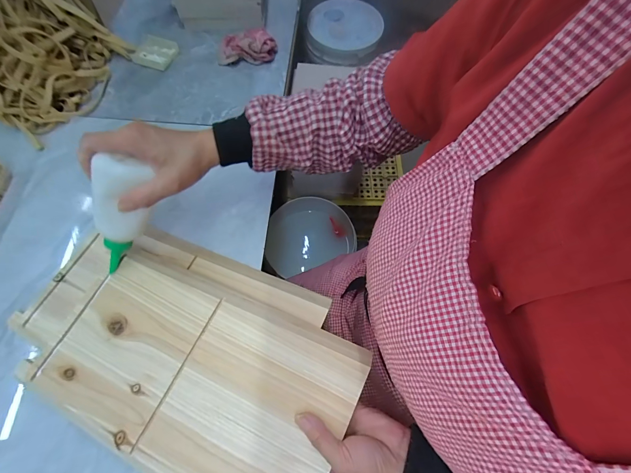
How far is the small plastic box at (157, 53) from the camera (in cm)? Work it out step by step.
Endpoints: (137, 47), (175, 58)
Actual size ≈ 8.1 cm
Size in pixels = √((175 − 137)² + (58 − 47)²) = 40 px
Focal length ≈ 290 px
Distance from the camera = focal length × actual size ÷ size in pixels = 290 × 8.1 ÷ 40 = 58.7 cm
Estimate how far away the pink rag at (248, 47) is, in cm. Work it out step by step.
Endpoints: (219, 49), (278, 48)
Actual size ≈ 11.8 cm
Size in pixels = √((278 − 219)² + (49 − 48)²) = 59 px
Distance from the camera = focal length × actual size ÷ size in pixels = 290 × 11.8 ÷ 59 = 58.0 cm
